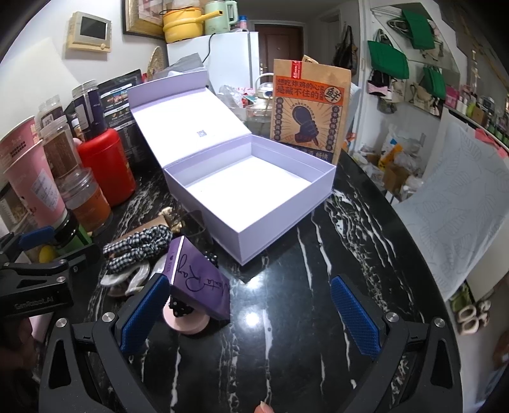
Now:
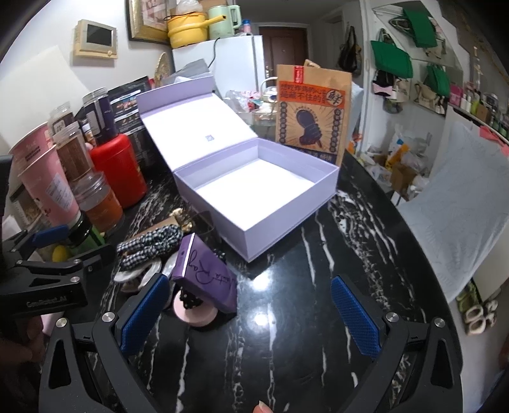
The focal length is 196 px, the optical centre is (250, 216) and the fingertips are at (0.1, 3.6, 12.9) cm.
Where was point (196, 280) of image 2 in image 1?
[186, 287]
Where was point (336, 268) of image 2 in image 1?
[334, 271]
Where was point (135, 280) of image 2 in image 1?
[122, 284]
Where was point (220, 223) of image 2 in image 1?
[212, 223]
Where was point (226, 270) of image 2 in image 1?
[219, 274]
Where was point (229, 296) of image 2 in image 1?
[221, 303]
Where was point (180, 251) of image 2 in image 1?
[169, 255]
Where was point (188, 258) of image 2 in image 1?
[177, 264]
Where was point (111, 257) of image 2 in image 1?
[96, 257]
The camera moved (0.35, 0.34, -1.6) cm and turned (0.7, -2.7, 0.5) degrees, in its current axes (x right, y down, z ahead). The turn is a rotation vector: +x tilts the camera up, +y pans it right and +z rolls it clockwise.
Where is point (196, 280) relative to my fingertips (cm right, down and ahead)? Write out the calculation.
In image 1: (186, 287)
Lens distortion: too large to triangulate
Depth by eye ≈ 16.1 cm
Right of the camera ≈ -4.8 cm
Down from the camera ≈ 5.6 cm
Offset = (right, down, depth) − fingertips = (-4.8, 5.6, 16.1) − (0.1, 3.6, 12.9) = (-4.9, 2.0, 3.2) cm
Between the fingers? no
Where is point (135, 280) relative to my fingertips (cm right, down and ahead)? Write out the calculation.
In image 1: (122, 284)
Lens distortion: too large to triangulate
Depth by eye ≈ 22.2 cm
Right of the camera ≈ -15.6 cm
Down from the camera ≈ 8.6 cm
Offset = (right, down, depth) − fingertips = (-15.6, 8.6, 22.2) − (0.1, 3.6, 12.9) = (-15.7, 5.0, 9.3) cm
Between the fingers? no
